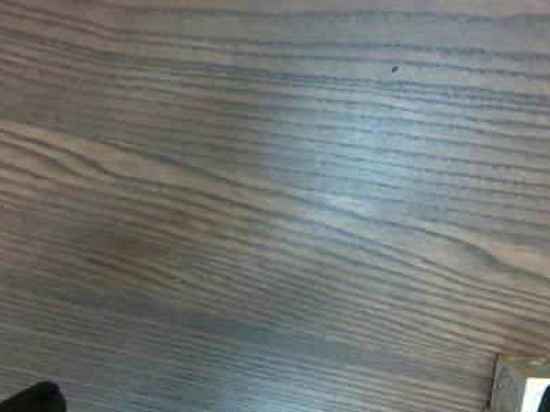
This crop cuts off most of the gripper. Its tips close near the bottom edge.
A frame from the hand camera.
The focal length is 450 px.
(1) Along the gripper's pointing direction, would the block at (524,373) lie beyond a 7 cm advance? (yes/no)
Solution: Yes.
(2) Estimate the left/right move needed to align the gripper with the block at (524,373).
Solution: The side offset from the fingertips to the block at (524,373) works out to 11.3 cm right.
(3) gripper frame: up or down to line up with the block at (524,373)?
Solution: For pointing at the block at (524,373), the required vertical shift in the gripper's frame is down.
